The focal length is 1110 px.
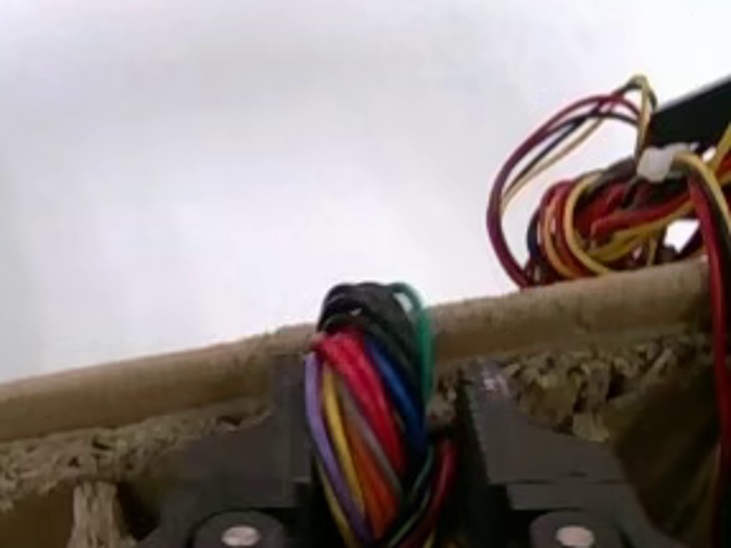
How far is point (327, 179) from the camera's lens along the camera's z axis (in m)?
0.492

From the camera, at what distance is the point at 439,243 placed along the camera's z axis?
1.555 ft

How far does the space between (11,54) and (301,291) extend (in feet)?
0.628

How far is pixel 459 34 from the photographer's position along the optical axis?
549 mm

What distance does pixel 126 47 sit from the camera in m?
0.532

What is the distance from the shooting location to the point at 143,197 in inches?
18.87

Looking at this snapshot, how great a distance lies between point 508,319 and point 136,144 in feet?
1.072

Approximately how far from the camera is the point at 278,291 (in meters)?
0.455

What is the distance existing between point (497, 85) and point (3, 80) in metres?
0.228

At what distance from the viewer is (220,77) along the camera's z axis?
0.524 meters

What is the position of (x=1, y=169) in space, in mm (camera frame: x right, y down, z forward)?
(-159, -45, 484)

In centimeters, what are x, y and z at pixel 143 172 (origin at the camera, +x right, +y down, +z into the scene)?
(-9.8, -4.4, 48.8)

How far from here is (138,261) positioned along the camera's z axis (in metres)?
0.460

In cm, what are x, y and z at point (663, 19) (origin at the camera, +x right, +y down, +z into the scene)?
(14.4, -12.2, 56.3)

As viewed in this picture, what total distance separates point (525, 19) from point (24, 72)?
0.240 meters

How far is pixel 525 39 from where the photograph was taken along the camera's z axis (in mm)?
550
